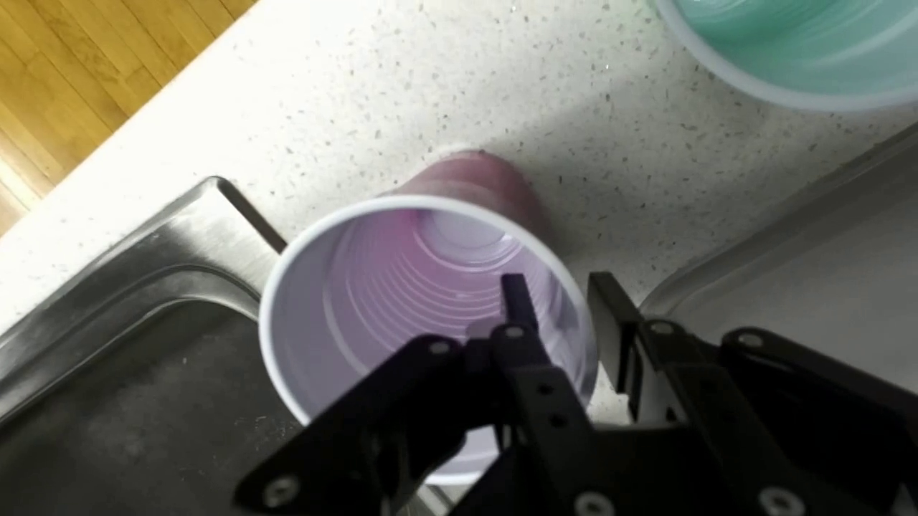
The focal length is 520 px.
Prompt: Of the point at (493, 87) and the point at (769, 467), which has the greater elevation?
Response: the point at (769, 467)

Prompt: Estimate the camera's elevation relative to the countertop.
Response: 0.235 metres

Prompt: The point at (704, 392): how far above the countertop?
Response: 0.153 metres

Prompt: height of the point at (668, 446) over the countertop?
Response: 0.162 metres

